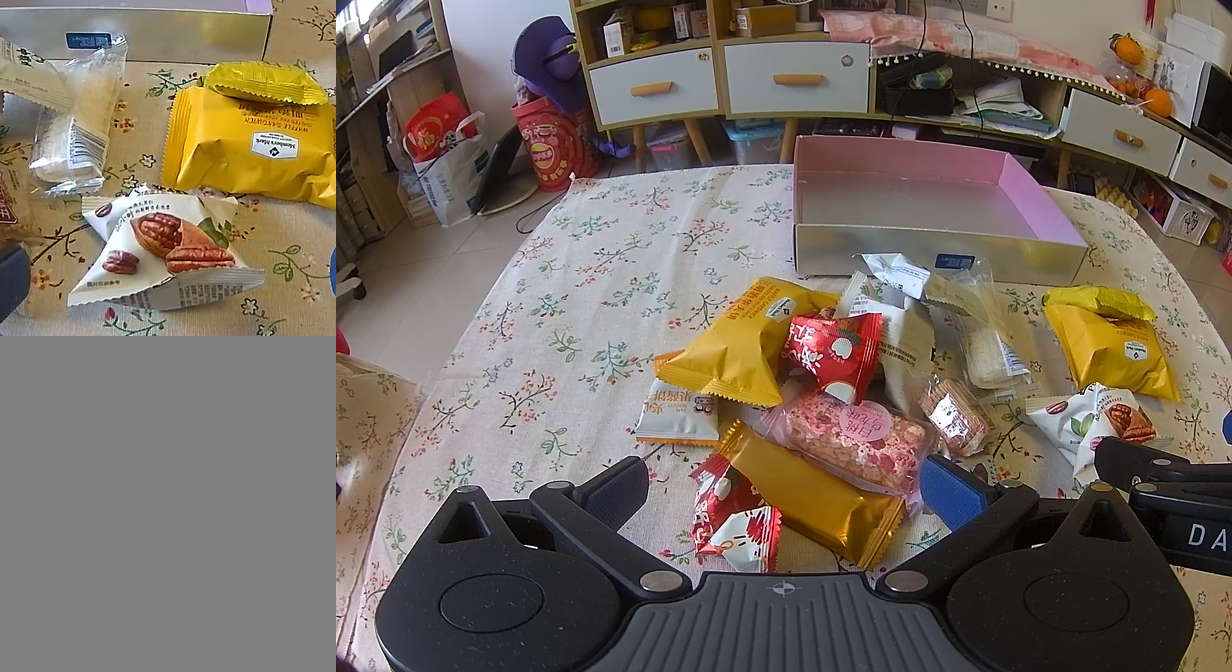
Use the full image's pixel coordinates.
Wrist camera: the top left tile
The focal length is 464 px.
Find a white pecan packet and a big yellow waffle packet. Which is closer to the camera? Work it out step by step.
White pecan packet: at (168, 253), depth ~ 18.5 cm
Big yellow waffle packet: at (263, 145), depth ~ 23.1 cm
Compare the depths: 18.5 < 23.1
Closer to the camera: white pecan packet
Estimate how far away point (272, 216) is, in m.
0.25
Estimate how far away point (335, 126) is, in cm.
24.5
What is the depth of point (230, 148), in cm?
23.4
